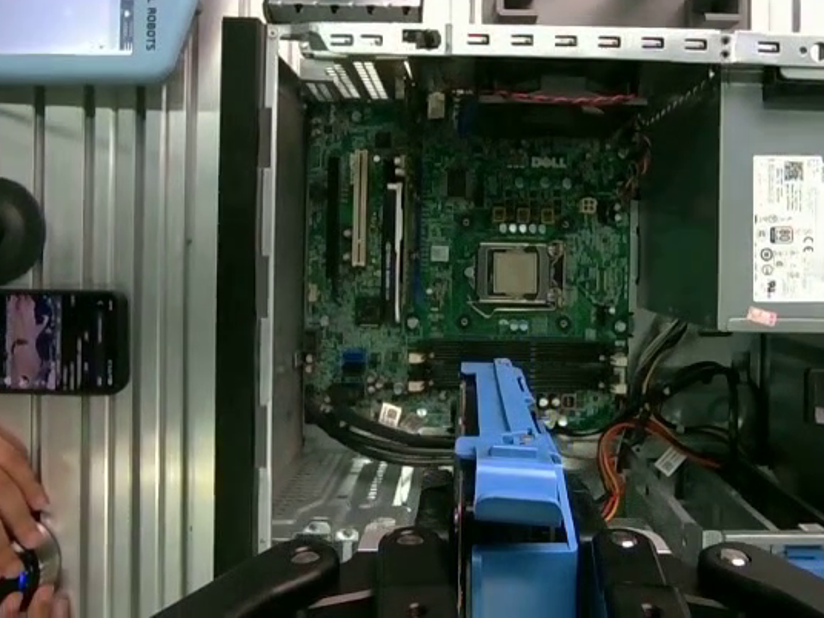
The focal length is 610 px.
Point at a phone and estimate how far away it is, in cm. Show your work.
Position in the image: (46, 342)
Endpoints: (53, 291), (53, 394)
Size in the image = 394 - 291 = 103 px
Real size ≈ 7.9 cm
Depth = focal length × real size / size in the image = 610 × 7.9 / 103 = 46.8 cm
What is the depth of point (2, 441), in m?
0.46
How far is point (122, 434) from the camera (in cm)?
47.2
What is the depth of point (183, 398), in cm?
47.4
